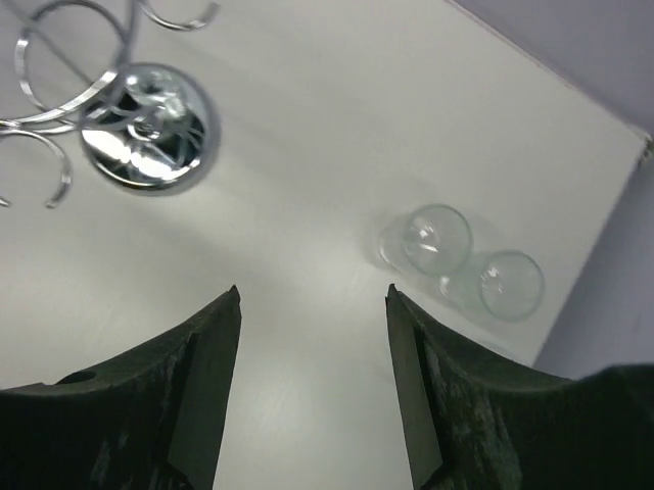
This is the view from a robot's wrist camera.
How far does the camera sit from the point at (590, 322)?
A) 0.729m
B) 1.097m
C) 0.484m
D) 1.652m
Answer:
C
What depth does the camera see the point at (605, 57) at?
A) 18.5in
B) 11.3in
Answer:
A
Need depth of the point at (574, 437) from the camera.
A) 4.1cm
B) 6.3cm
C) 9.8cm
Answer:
A
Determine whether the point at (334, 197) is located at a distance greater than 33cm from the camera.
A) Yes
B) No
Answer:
A
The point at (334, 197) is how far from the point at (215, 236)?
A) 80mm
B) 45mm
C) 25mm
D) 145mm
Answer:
D
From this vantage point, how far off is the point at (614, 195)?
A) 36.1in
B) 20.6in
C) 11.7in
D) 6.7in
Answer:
B
